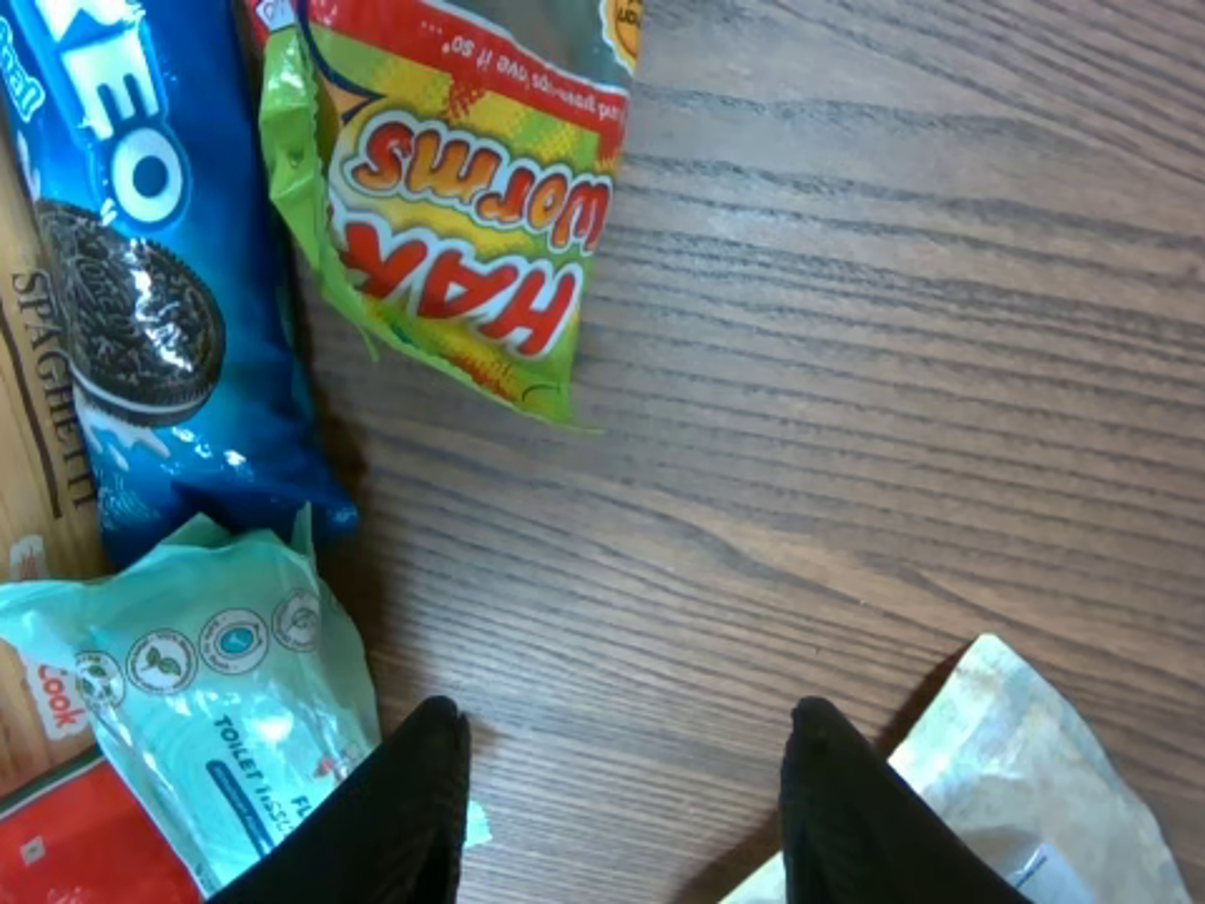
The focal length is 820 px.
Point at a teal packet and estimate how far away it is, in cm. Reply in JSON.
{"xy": [207, 641], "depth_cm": 17.5}
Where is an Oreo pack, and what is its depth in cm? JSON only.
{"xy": [124, 86], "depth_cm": 15.3}
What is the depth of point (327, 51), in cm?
11.8
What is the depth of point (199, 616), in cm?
17.6
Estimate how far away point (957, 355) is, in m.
0.218
